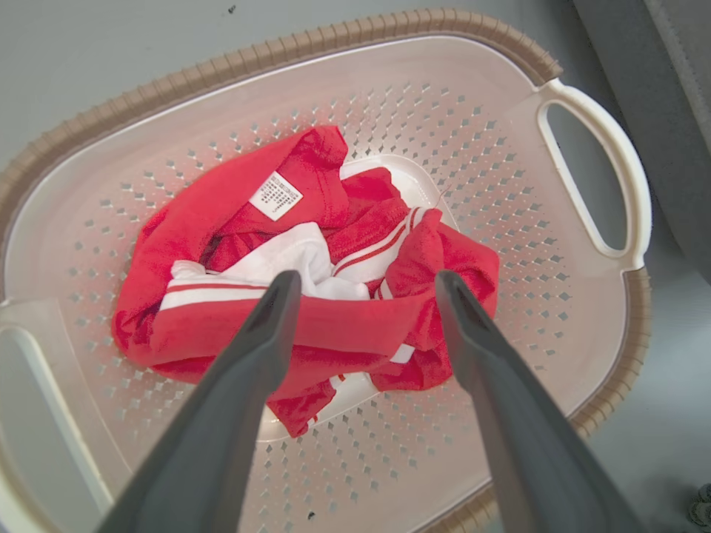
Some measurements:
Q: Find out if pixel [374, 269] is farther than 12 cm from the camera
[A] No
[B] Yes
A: B
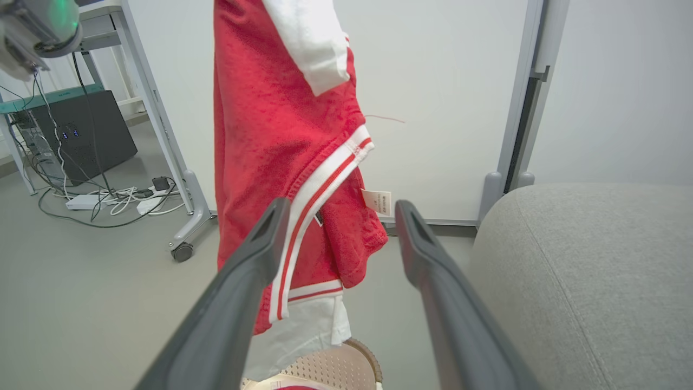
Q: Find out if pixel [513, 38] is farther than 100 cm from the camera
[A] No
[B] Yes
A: A
